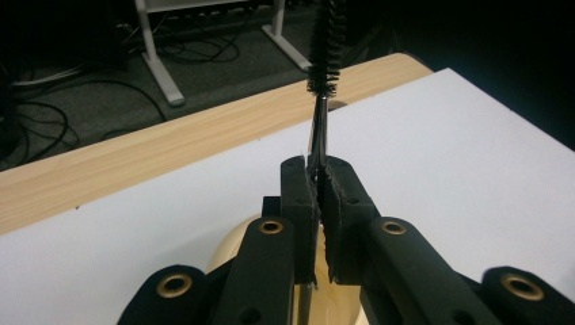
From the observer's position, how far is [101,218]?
11.00 inches

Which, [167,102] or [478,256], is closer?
[478,256]

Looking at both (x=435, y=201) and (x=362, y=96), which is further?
(x=362, y=96)

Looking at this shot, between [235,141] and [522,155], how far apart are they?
397 millimetres

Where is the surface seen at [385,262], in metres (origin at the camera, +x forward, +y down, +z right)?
(0.062, 0.021, 0.021)

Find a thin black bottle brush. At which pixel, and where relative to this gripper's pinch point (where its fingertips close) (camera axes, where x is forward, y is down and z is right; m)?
(323,61), offset (-0.018, -0.040, 0.002)

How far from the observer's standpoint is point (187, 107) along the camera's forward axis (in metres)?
1.367

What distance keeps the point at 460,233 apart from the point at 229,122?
1.026 ft

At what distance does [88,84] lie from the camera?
1373 mm

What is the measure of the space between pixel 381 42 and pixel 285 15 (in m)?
0.864

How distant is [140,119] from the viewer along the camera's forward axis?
1.282 metres

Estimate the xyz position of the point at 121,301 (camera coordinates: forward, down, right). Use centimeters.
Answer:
(23.9, 11.3, -13.6)

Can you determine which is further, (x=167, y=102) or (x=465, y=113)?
(x=167, y=102)

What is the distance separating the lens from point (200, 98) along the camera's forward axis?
1414 millimetres

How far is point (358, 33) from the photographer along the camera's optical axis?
1.465 meters

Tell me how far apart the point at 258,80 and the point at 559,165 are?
4.393 ft

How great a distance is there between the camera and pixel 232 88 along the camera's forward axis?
4.873 feet

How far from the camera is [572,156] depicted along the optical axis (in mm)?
415
